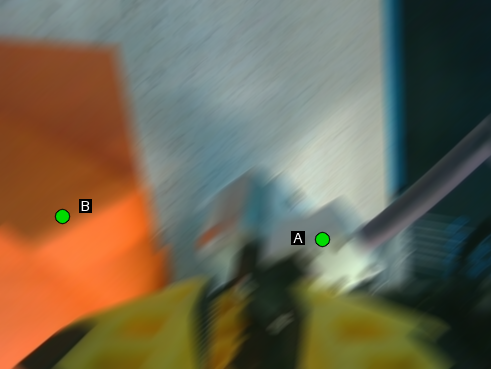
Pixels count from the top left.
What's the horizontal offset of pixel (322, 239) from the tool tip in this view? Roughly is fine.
right by 2 centimetres
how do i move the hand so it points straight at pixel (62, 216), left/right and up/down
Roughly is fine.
left by 8 centimetres / up by 0 centimetres
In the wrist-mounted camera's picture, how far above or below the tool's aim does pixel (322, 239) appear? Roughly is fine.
up by 2 centimetres
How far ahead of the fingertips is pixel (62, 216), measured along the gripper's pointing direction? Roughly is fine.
3 centimetres
